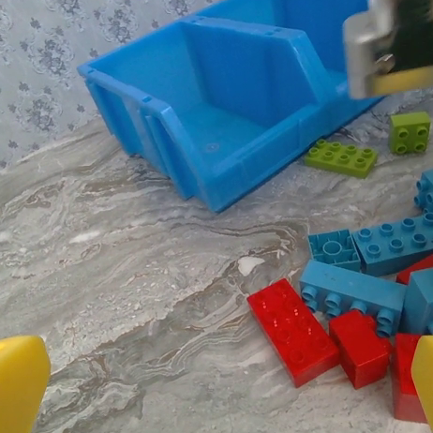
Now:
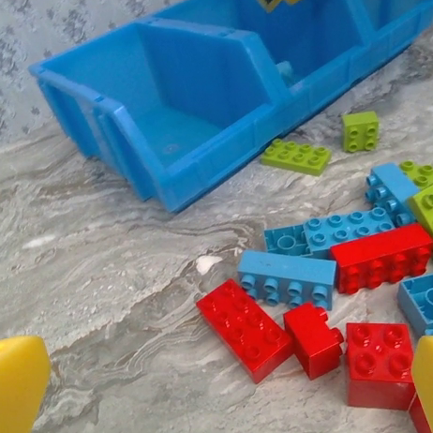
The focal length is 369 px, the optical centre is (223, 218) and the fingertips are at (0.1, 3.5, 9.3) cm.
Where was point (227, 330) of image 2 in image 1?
[275, 330]
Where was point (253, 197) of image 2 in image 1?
[296, 198]
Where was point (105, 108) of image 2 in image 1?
[152, 108]
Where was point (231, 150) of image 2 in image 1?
[276, 150]
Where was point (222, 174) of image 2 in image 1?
[265, 175]
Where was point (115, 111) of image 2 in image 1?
[162, 111]
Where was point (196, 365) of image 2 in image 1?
[238, 367]
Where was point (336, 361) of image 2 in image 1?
[384, 371]
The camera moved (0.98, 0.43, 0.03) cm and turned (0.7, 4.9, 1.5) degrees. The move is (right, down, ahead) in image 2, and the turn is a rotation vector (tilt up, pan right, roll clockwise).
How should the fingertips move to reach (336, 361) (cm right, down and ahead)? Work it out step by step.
Match in image 1: (384, 371)
Lens distortion: small
Without the rotation = (384, 371) rotated by (-0.7, -4.9, -1.5) degrees = (352, 367)
Shift in x = 352 - 336 = 16 px
Pixels from centre = 352 - 223 = 129 px
Depth = (focal length · move right - pixels from centre · move ahead) / shift = (369 · 0.98 - 129 · 0.03) / 16 = (361.62 - 3.87) / 16 = 357.75 / 16 = 22.4 cm
Right of the camera = (x - centre x) · depth / focal length = (336 - 223) · 22.4 / 369 = 6.9 cm
Down from the camera = (y - centre y) · depth / focal length = (361 - 218) · 22.4 / 369 = 8.7 cm
Offset = (right, down, depth) - fingertips = (6.9, 8.7, 22.4) - (0.1, 3.5, 9.3) = (6.8, 5.2, 13.1) cm
Would closing now pinch that exact spot? no
